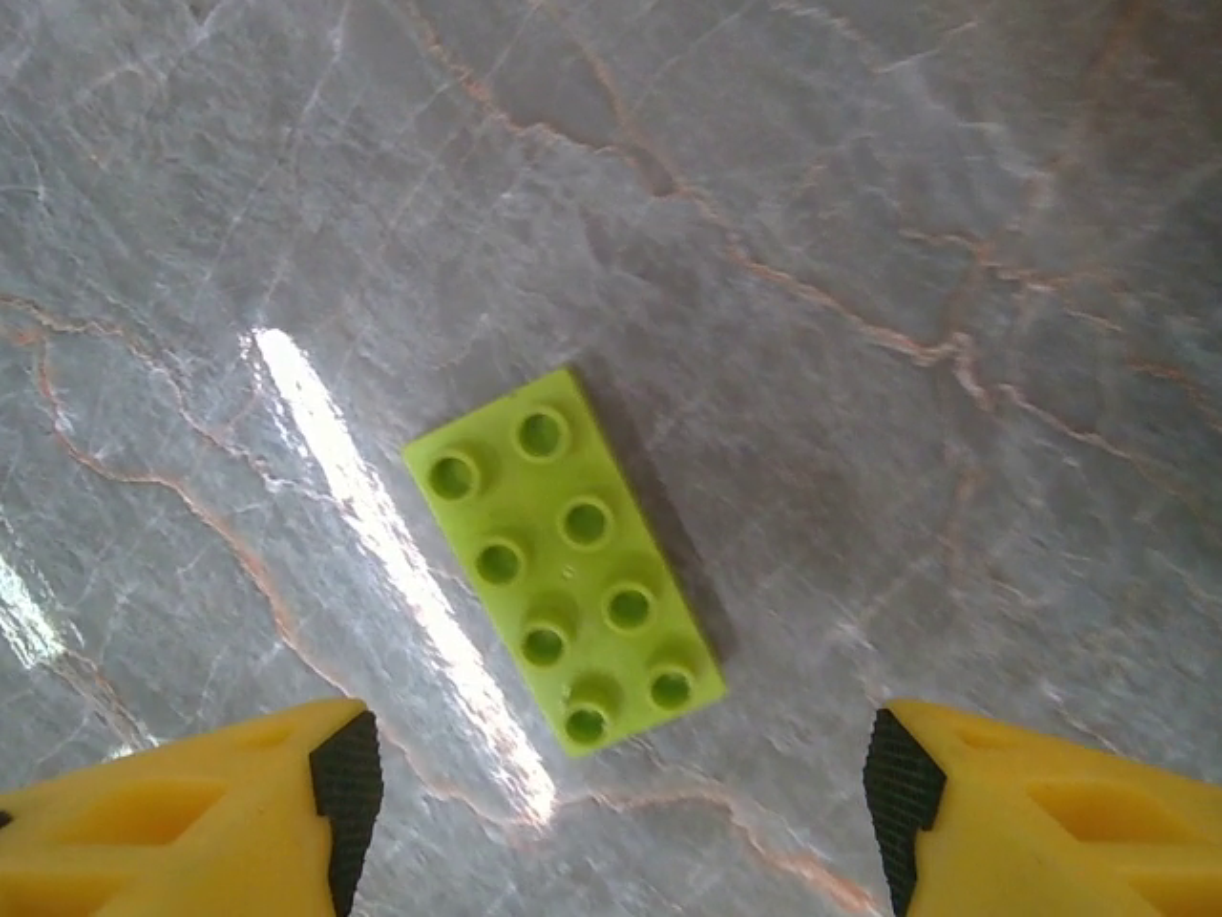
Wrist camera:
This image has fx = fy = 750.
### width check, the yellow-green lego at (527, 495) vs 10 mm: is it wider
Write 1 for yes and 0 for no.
1

